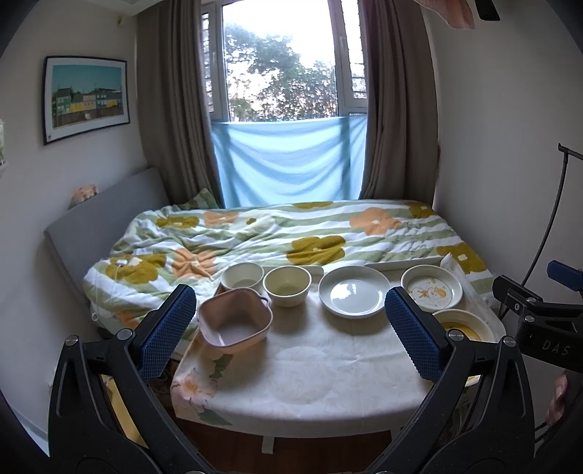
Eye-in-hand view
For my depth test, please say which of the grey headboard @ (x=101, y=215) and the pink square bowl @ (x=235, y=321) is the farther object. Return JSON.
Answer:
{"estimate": "grey headboard"}
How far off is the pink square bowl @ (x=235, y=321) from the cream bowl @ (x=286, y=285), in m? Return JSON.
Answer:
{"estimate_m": 0.174}
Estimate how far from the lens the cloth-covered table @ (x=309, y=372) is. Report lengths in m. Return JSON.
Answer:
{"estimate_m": 0.384}
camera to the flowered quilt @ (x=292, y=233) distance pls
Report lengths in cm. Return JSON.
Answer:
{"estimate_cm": 130.4}
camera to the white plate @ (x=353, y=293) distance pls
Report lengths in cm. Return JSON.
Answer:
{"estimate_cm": 58.5}
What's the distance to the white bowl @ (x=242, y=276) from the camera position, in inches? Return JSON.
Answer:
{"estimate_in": 25.5}
